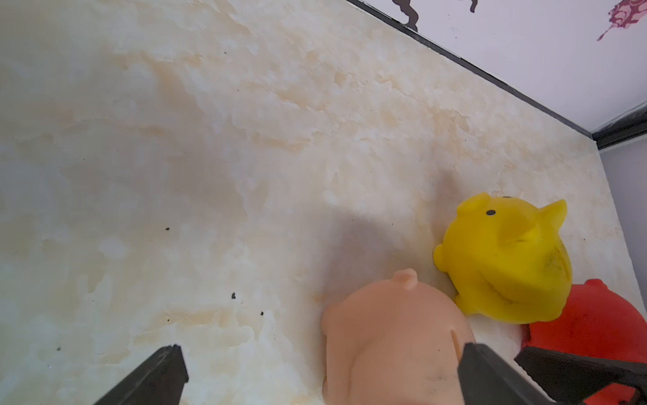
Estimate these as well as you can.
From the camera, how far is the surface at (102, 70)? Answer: Approximately 221 millimeters
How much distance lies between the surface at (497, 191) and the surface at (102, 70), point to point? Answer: Approximately 466 millimeters
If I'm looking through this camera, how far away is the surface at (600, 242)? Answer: Approximately 533 millimeters
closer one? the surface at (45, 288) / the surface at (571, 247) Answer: The surface at (45, 288)
